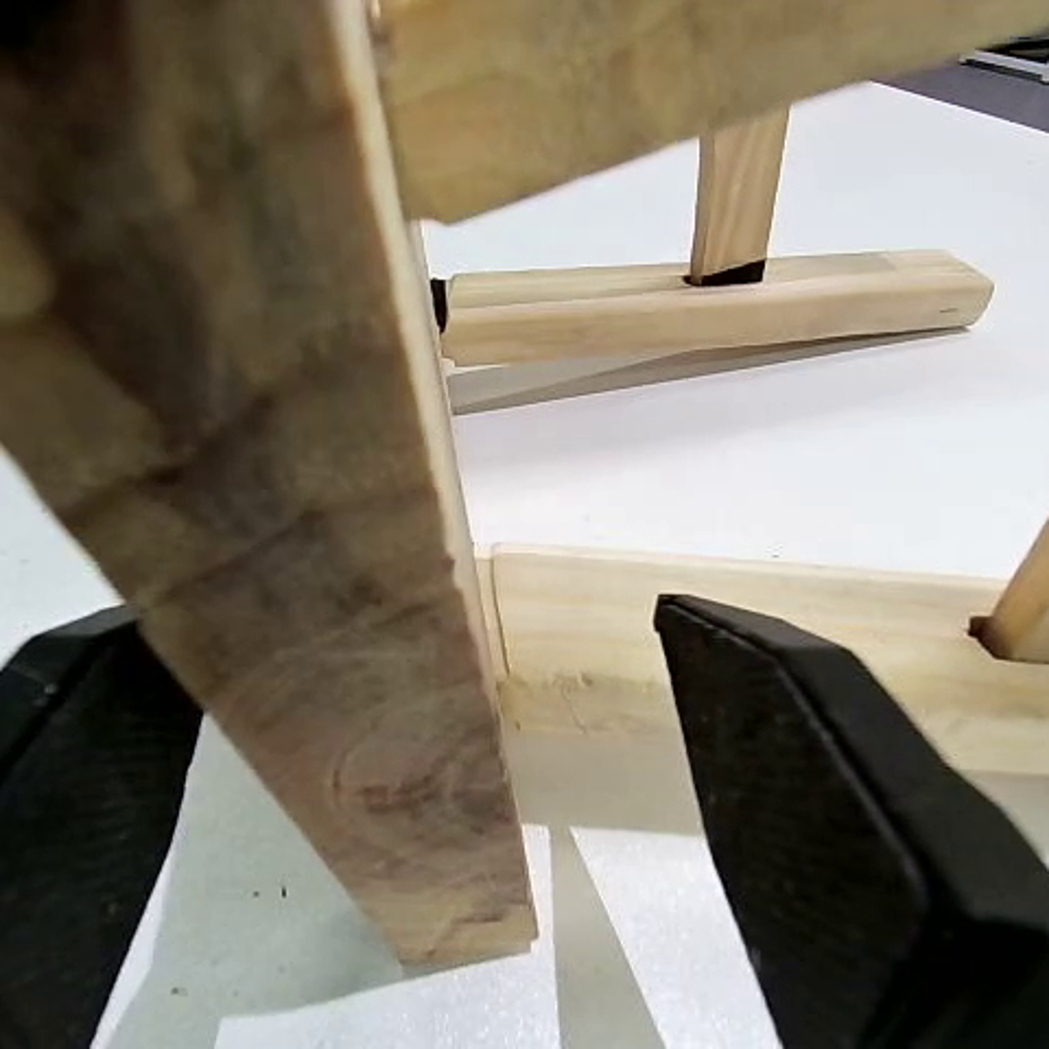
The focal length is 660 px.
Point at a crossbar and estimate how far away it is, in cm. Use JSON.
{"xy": [746, 186], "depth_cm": 22.6}
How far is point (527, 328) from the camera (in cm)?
23.4
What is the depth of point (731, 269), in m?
0.24
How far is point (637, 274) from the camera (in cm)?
25.3
